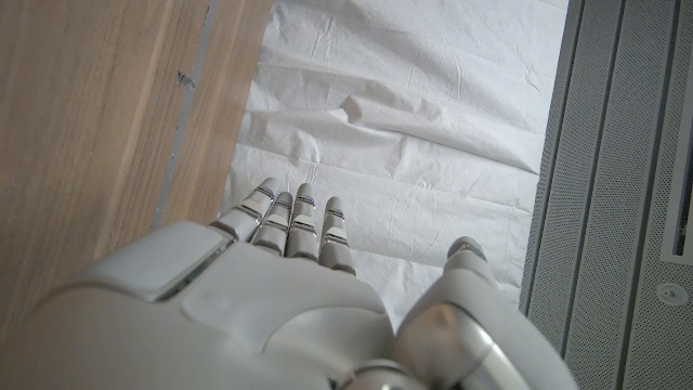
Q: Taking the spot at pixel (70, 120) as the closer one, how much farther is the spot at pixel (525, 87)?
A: 53.9 cm
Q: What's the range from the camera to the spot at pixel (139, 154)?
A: 23.0 cm
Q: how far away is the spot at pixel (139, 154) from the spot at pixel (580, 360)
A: 156.9 cm
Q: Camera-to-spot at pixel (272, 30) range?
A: 56.9 cm
